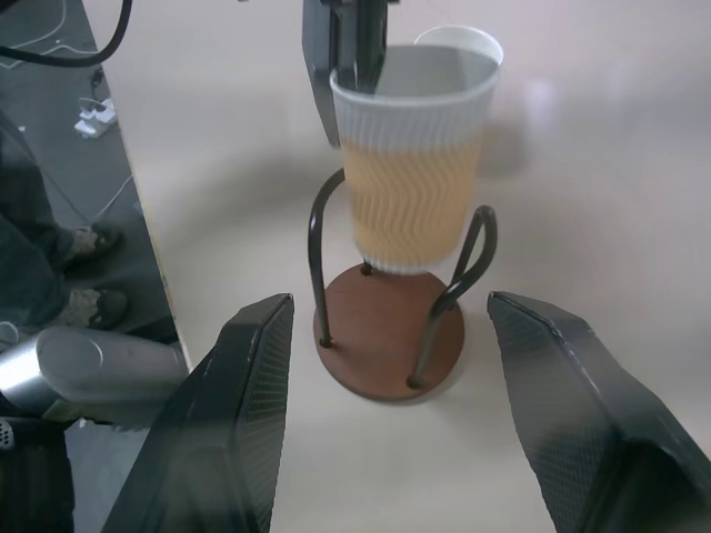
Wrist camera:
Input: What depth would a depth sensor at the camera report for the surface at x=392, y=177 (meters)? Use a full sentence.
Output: The camera is separated from the surface at x=392, y=177 by 0.183m.
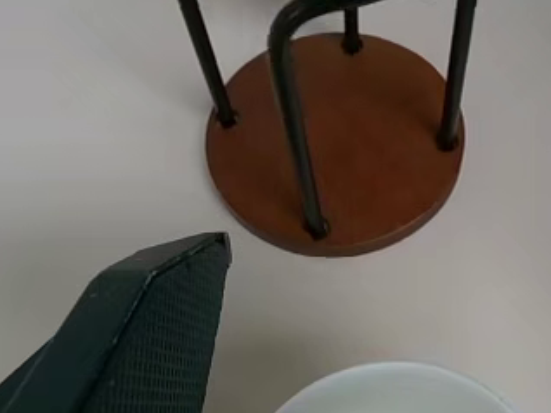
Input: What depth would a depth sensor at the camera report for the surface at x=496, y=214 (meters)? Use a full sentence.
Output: The camera is separated from the surface at x=496, y=214 by 0.265m.
